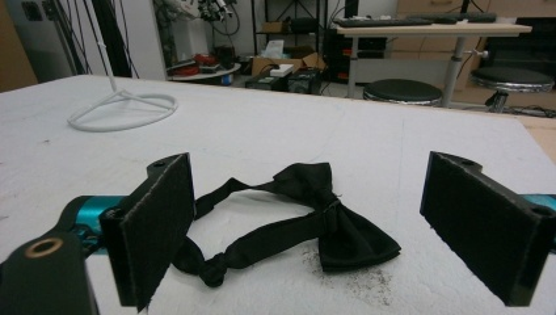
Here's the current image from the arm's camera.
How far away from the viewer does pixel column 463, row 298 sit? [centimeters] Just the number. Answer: 14.2
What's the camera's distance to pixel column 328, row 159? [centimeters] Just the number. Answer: 26.5
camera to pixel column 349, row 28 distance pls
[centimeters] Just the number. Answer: 133.5
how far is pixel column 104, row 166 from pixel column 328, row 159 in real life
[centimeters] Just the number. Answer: 21.1
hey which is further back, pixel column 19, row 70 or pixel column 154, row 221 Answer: pixel column 19, row 70
